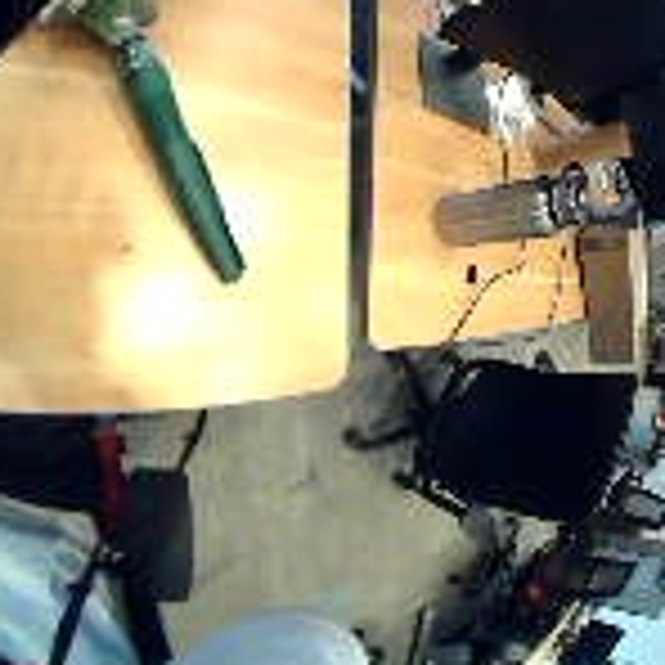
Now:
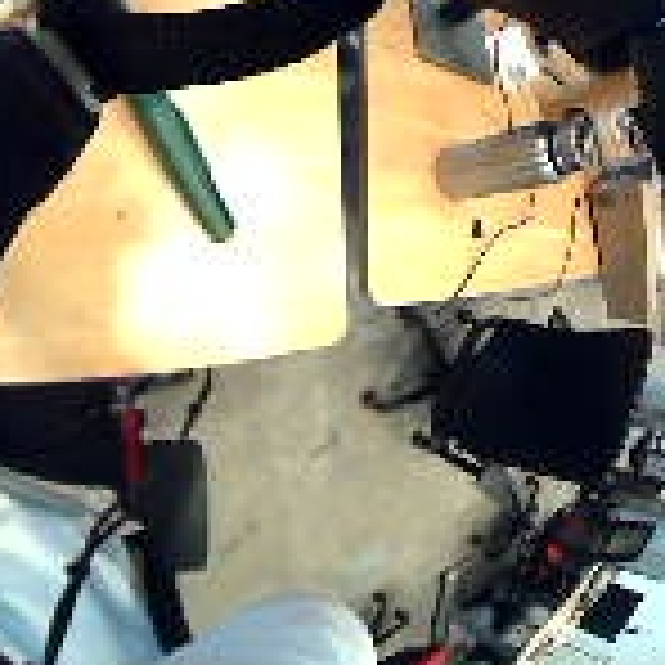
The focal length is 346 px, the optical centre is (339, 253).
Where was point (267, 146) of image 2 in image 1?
[279, 189]
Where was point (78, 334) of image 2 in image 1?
[79, 366]
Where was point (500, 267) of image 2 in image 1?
[493, 311]
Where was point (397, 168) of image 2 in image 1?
[399, 214]
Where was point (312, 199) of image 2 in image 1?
[319, 244]
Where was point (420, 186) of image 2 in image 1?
[419, 232]
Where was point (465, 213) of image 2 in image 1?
[461, 258]
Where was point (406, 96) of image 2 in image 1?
[411, 144]
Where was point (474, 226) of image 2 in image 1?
[469, 272]
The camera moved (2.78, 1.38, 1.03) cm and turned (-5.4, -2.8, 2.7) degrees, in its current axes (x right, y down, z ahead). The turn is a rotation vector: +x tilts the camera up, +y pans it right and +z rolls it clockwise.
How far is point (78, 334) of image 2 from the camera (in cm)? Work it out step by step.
Match in image 1: (79, 366)
Lens distortion: too large to triangulate
Estimated depth ≈ 30.5 cm
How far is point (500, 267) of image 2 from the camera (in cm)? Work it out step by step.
Match in image 1: (493, 311)
Lens distortion: too large to triangulate
Estimated depth ≈ 62.2 cm
